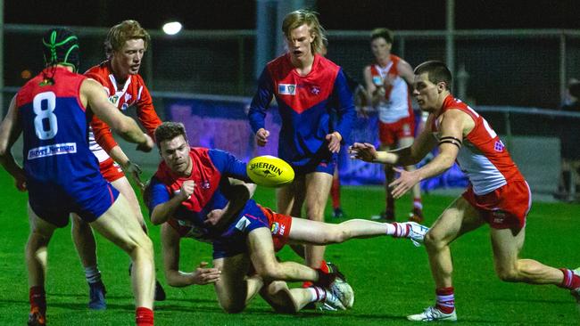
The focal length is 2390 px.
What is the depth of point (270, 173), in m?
17.031
